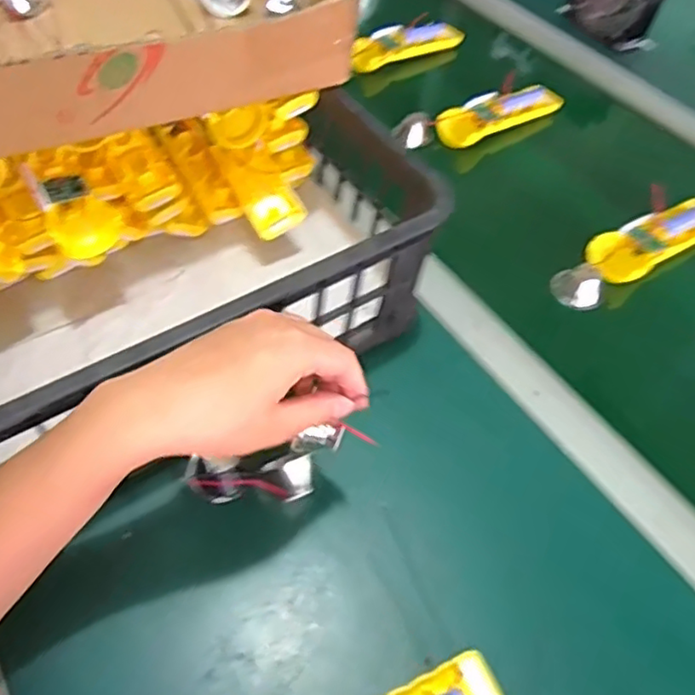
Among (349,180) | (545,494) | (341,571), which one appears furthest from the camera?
(349,180)

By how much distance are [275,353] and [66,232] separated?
0.23 m

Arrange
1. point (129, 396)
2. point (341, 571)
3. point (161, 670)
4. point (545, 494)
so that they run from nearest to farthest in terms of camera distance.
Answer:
point (129, 396) < point (161, 670) < point (341, 571) < point (545, 494)

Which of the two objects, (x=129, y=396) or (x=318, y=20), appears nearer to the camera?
(x=129, y=396)

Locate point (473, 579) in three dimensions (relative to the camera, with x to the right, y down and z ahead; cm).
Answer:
(8.1, 15.0, 43.9)

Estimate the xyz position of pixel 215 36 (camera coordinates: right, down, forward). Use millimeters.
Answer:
(-91, -216, 399)

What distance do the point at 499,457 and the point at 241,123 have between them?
35.0 cm

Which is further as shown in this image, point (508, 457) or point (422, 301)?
point (422, 301)

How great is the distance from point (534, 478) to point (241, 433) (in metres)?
0.26

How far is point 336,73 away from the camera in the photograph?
19.17 inches

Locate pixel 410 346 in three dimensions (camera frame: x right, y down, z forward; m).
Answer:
(0.051, -0.004, 0.525)

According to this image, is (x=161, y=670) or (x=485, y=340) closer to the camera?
(x=161, y=670)

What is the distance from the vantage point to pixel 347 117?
49.1 cm

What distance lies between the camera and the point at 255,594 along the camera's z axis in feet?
1.35

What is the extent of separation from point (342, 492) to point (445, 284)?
0.21m

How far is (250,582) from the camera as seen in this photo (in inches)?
16.33

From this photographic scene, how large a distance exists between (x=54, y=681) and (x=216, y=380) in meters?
0.22

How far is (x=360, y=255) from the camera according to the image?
1.345ft

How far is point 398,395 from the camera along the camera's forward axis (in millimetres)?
504

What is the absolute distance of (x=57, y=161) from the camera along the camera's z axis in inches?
18.48

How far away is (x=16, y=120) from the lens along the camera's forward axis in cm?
38.0

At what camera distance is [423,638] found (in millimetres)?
414

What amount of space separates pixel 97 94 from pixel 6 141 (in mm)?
72
